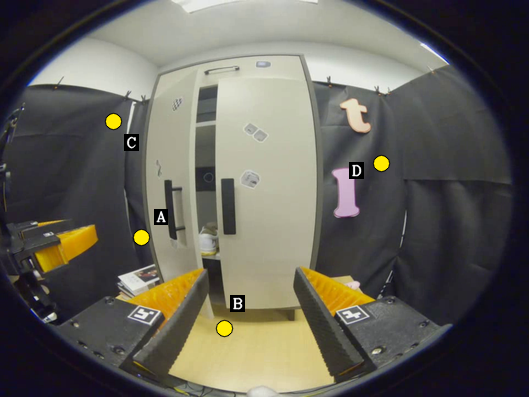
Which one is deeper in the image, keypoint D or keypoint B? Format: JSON {"result": "keypoint D"}
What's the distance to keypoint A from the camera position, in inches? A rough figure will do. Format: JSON {"result_in": 40}
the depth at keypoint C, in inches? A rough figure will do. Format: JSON {"result_in": 30}
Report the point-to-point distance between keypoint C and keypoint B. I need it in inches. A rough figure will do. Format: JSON {"result_in": 60}
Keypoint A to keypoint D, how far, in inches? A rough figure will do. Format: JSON {"result_in": 67}
